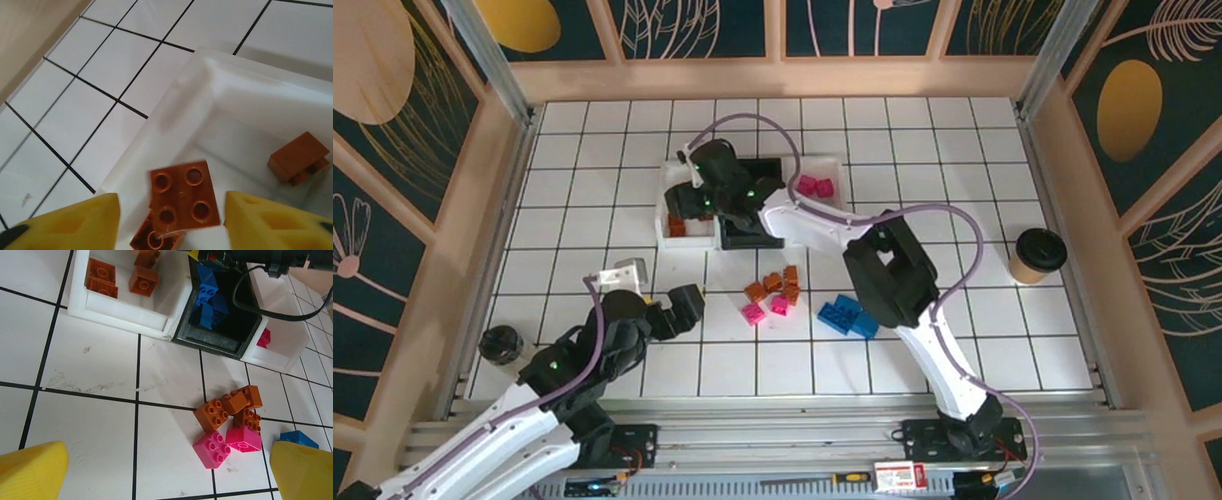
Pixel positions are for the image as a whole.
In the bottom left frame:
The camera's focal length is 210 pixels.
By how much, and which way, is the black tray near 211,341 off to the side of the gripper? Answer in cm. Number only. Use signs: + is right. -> +5.9
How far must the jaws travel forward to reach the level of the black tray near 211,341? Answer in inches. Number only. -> 8.1
